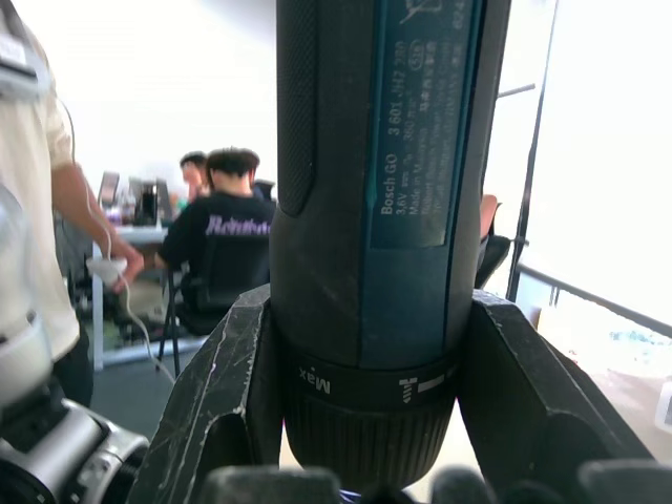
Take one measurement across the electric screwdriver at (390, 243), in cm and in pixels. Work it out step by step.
Actual size ≈ 3.6 cm
Opposite edges: (271, 241), (476, 246)
Apparent size = √((476 - 271)² + (246 - 241)²) = 205 px
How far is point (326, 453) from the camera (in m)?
0.082
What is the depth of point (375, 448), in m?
0.078
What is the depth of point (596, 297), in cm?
112.6
